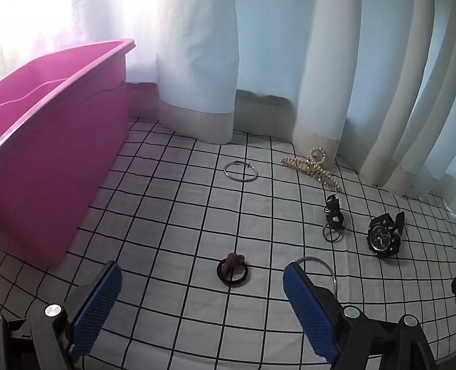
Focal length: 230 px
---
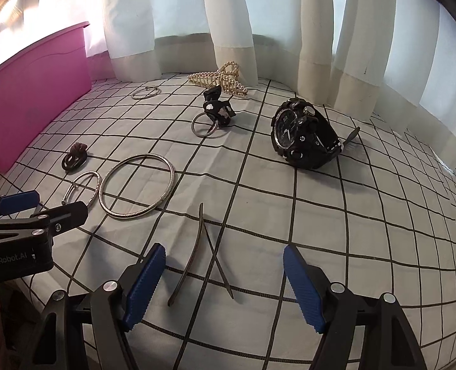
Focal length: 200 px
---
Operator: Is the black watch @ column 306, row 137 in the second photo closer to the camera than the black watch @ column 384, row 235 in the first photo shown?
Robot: Yep.
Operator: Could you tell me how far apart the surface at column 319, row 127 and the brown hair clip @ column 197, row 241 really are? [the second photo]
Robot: Approx. 6.3 inches.
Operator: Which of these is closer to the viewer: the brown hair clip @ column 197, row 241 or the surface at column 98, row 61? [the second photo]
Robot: The brown hair clip @ column 197, row 241.
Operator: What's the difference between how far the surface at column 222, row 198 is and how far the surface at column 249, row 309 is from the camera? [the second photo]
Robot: Approx. 2.0 inches.
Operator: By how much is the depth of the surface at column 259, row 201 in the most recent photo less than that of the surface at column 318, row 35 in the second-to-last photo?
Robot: 4.7 inches.
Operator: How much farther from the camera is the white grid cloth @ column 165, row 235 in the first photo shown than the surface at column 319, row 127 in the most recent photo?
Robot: 4.1 inches.
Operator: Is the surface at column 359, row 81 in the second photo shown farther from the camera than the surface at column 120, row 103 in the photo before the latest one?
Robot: Nope.
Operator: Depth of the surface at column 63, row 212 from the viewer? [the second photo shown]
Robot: Approx. 3.7 inches.
